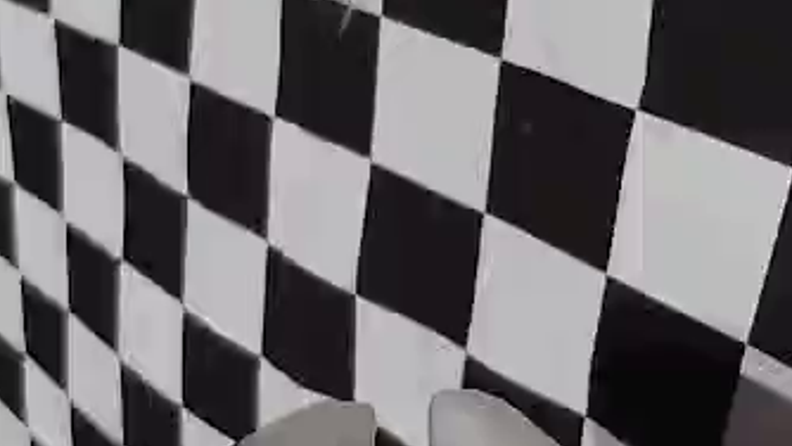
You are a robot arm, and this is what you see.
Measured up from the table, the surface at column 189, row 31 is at 0.0cm.
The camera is 11.7cm above the table.
